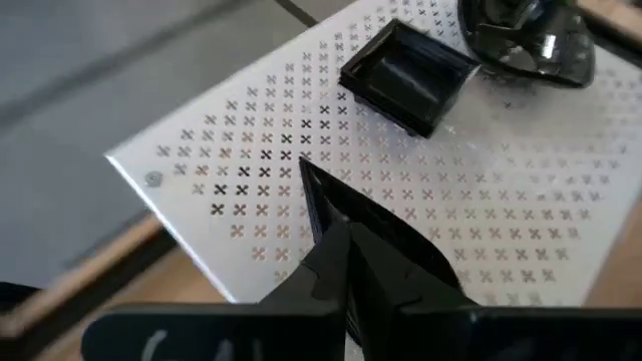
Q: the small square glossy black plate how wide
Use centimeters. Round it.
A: Approx. 7 centimeters
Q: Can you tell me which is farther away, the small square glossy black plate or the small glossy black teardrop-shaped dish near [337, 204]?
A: The small square glossy black plate
